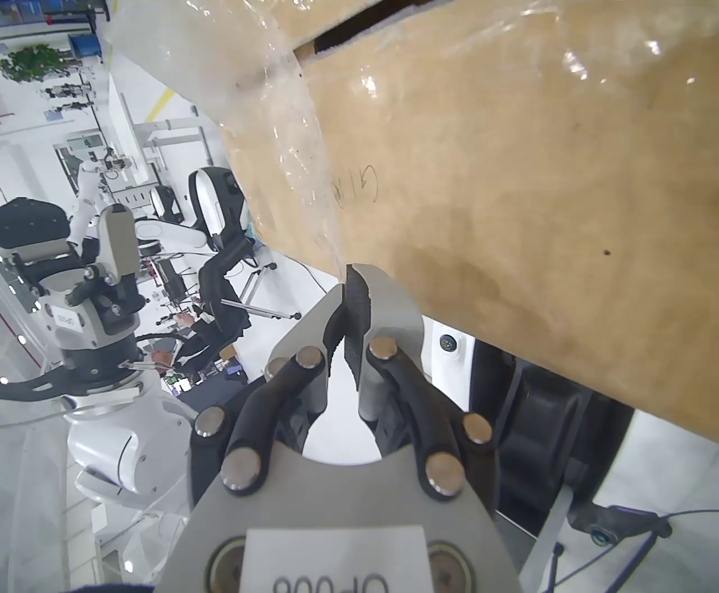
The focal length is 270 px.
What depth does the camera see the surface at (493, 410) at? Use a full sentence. From the viewpoint of this photo, the surface at (493, 410) is 70.8 cm away.
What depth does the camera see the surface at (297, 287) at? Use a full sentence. From the viewpoint of this photo, the surface at (297, 287) is 208.2 cm away.
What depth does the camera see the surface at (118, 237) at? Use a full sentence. From the viewpoint of this photo, the surface at (118, 237) is 17.9 cm away.
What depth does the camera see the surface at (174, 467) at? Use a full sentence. From the viewpoint of this photo, the surface at (174, 467) is 27.1 cm away.
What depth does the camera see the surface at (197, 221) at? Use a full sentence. From the viewpoint of this photo, the surface at (197, 221) is 204.9 cm away.
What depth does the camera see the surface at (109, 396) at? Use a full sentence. From the viewpoint of this photo, the surface at (109, 396) is 21.7 cm away.
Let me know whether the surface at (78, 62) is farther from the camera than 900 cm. no
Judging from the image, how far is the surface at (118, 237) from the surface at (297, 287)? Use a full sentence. The surface at (118, 237) and the surface at (297, 287) sit about 192.1 cm from each other.
